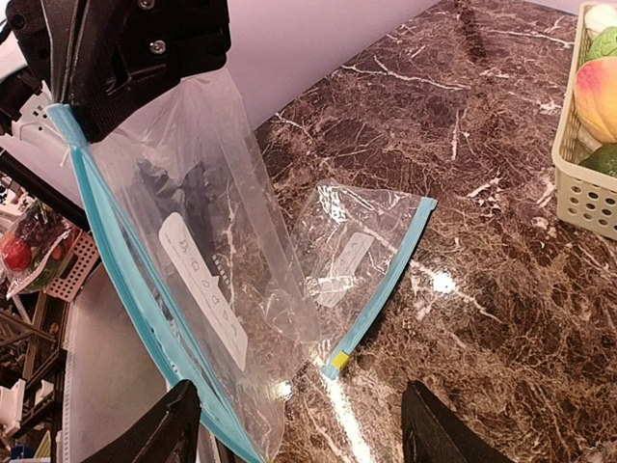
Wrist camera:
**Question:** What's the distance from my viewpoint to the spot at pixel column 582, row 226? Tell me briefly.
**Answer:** Roughly 209 mm from the viewpoint.

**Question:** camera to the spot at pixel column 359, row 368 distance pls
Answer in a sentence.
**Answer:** I'd estimate 270 mm.

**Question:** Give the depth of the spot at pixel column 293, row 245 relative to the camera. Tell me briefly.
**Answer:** Estimated at 395 mm.

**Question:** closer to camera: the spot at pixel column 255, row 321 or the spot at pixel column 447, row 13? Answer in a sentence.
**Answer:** The spot at pixel column 255, row 321 is nearer.

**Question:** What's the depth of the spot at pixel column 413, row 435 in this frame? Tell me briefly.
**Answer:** 81 mm, roughly.

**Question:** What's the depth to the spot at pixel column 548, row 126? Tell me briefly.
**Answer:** Somewhere near 278 mm.

